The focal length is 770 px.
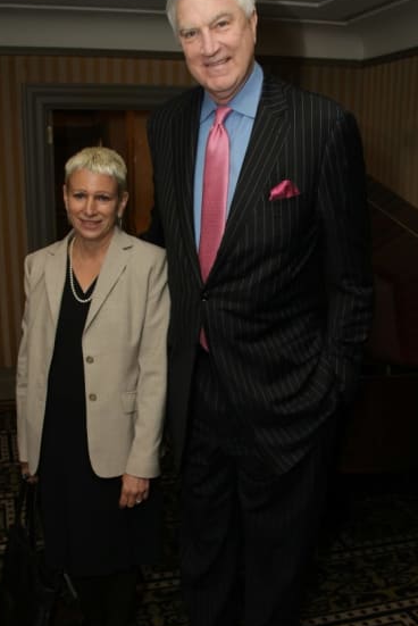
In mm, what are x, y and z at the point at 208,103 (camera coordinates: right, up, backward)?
(-2, 530, -1984)

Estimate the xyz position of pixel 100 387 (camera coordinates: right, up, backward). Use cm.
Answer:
(-29, -20, -205)

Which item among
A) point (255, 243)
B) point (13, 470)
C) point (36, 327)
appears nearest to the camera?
point (255, 243)

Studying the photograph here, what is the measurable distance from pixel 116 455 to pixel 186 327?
1.44 feet

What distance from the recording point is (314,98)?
1829 mm

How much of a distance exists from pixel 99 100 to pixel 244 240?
4.07m

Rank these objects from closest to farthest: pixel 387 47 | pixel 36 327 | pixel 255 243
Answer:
pixel 255 243
pixel 36 327
pixel 387 47

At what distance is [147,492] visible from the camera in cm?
216

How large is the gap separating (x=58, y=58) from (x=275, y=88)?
154 inches

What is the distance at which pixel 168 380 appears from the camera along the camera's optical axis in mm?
2077

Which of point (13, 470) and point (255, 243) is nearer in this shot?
point (255, 243)

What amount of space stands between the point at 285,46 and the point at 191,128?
413 centimetres

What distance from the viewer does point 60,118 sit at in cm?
645

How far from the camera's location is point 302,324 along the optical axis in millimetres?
1916

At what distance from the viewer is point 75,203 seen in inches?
81.1

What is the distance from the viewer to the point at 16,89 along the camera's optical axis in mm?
5384

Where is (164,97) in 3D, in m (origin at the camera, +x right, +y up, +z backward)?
(-0.33, 1.57, -5.68)

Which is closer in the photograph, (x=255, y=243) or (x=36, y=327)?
(x=255, y=243)

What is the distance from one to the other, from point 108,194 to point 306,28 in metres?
4.15

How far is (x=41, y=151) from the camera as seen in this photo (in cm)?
546

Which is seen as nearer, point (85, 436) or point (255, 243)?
point (255, 243)

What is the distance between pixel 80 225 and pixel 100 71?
148 inches

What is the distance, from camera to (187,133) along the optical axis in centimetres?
197
